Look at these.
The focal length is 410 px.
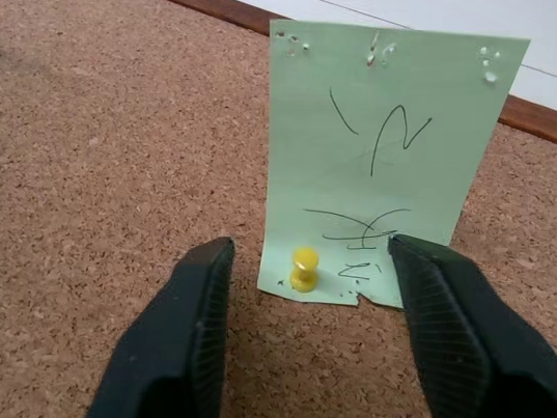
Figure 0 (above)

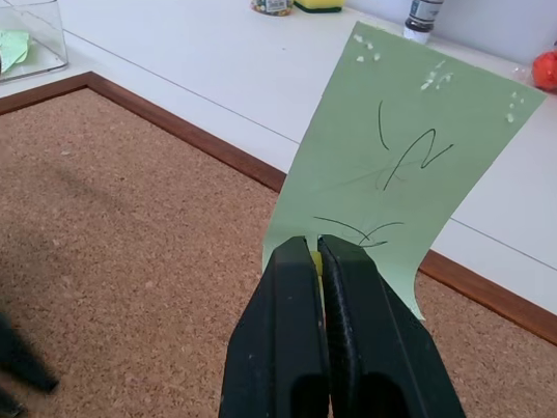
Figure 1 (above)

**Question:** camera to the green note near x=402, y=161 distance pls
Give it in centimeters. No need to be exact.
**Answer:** 10 centimeters

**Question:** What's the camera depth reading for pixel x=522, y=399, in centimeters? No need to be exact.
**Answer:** 17 centimeters

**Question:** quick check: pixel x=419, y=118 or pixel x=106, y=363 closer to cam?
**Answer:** pixel x=419, y=118

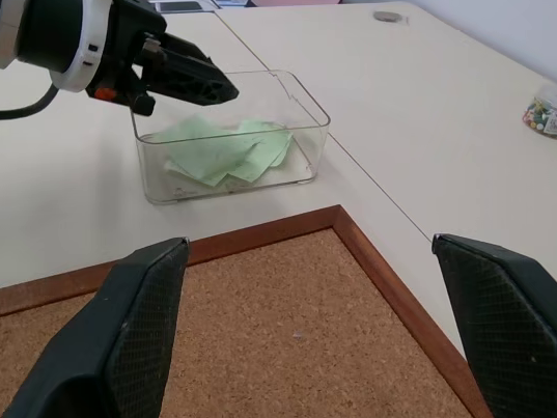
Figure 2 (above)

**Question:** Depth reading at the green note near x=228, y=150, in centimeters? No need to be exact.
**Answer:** 33 centimeters

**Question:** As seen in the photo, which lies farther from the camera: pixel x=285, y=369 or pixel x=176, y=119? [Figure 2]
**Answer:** pixel x=176, y=119

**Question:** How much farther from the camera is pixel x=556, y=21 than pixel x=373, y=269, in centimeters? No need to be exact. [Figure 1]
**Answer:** 44 centimeters

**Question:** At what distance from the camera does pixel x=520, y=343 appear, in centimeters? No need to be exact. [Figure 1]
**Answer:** 19 centimeters

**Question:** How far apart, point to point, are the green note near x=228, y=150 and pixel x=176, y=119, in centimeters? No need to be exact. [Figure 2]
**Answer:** 8 centimeters

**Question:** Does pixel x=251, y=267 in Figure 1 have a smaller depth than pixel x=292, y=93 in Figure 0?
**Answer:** no

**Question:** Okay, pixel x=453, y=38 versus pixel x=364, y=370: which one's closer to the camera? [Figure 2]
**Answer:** pixel x=364, y=370

